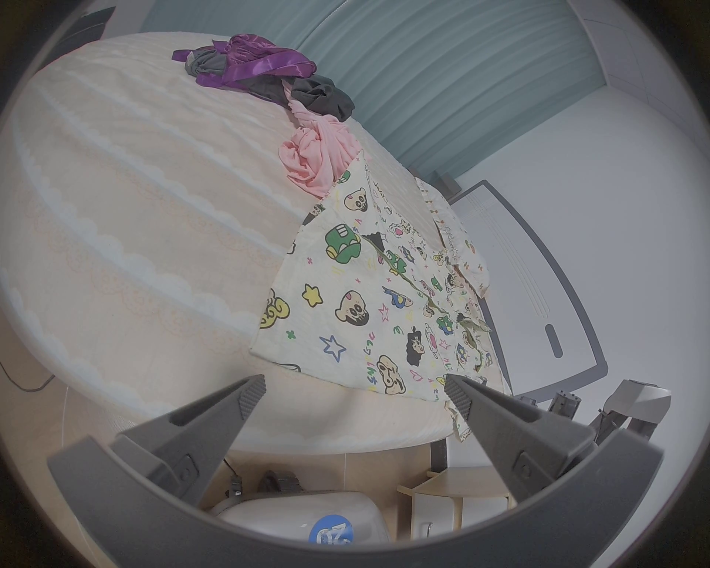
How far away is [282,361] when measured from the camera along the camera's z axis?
0.416 feet

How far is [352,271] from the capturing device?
9.24 inches

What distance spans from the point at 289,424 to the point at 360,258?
0.186 m

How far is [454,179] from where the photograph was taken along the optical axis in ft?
4.943

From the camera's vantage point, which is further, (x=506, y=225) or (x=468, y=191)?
(x=468, y=191)

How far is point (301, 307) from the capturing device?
0.517 ft

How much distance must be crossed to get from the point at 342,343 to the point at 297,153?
0.285 m

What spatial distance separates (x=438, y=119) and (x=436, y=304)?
5.197 feet

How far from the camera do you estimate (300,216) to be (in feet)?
0.712

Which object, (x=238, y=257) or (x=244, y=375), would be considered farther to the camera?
(x=238, y=257)

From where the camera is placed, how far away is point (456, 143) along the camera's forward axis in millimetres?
1271

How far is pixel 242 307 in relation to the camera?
0.125 metres

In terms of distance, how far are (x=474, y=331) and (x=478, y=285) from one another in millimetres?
511

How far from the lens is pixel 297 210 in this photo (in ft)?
0.718

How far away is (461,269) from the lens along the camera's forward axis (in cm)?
72.6

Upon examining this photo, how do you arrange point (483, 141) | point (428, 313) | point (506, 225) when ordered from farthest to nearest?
1. point (483, 141)
2. point (506, 225)
3. point (428, 313)

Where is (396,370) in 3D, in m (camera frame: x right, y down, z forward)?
(0.050, 0.102, 0.210)

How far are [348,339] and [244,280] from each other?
10.5 cm

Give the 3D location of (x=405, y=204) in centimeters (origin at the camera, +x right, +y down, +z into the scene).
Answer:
(18.0, -27.5, 62.4)

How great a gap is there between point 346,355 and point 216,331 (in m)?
0.108

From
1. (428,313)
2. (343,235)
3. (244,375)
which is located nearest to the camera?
(244,375)

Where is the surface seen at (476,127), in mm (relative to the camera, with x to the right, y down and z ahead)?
(1007, -1287, 1116)

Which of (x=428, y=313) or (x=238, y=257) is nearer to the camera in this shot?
(x=238, y=257)
